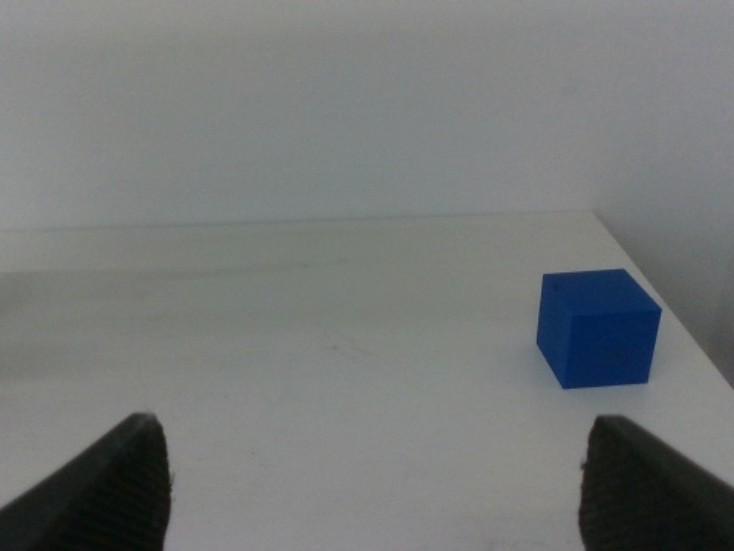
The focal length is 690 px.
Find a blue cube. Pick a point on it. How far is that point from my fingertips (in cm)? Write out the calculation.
Where the fingertips would meet: at (373, 465), depth ≈ 11.9 cm
Blue cube: at (597, 311), depth ≈ 37.6 cm
Ahead = object depth - fingertip depth = 37.6 - 11.9 = 25.7 cm
Right of the fingertips ≈ 13.7 cm
Down from the fingertips ≈ -1.4 cm
Distance = sqrt(ahead^2 + right^2 + down^2) = sqrt(25.7^2 + 13.7^2 + (-1.4)^2) = 29.2 cm
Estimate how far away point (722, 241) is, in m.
0.66
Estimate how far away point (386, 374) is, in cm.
42.2
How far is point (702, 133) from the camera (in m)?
0.61
